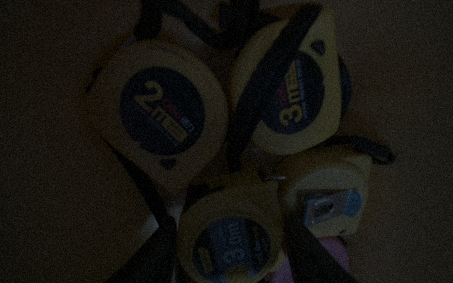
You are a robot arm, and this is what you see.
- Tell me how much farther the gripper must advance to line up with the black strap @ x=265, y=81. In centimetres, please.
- 0.9 cm in the pointing direction.
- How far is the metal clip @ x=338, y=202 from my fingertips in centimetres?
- I'd put it at 6.5 cm.
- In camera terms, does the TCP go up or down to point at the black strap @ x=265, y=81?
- In the picture, up.
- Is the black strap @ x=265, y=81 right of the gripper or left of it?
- Right, that's it.
